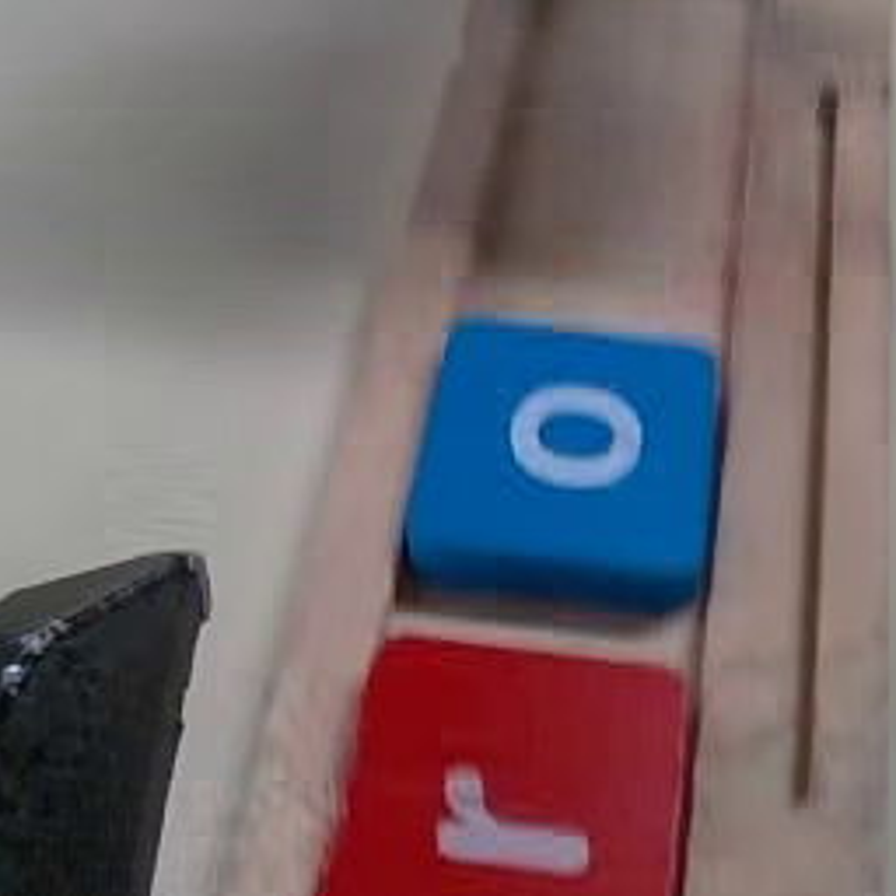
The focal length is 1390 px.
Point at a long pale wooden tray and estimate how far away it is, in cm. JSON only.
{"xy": [659, 159], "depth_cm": 18.6}
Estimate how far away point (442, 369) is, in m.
0.155
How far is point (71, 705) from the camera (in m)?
0.078
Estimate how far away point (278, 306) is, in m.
0.173
